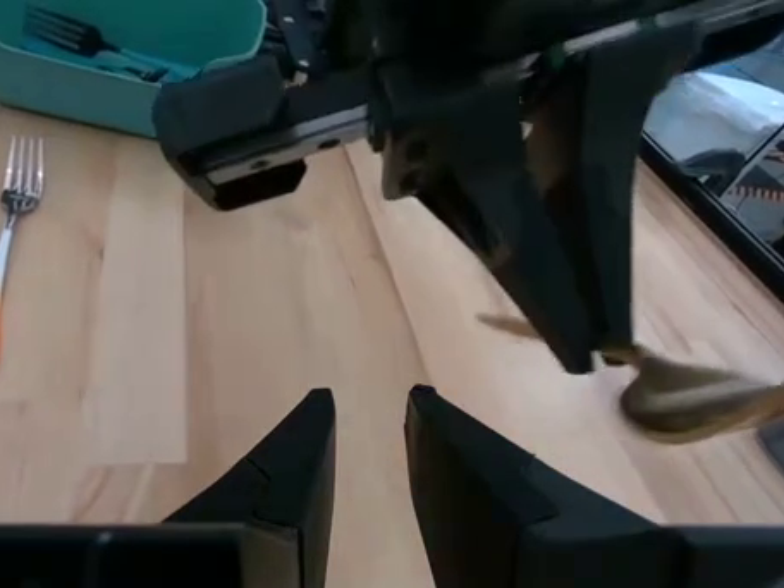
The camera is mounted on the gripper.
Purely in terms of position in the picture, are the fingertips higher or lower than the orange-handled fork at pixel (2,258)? lower
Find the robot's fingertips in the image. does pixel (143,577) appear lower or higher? lower
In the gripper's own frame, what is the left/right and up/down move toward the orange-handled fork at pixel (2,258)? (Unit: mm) 185 left, then 23 down
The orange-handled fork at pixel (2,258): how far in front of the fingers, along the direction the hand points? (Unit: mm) 196
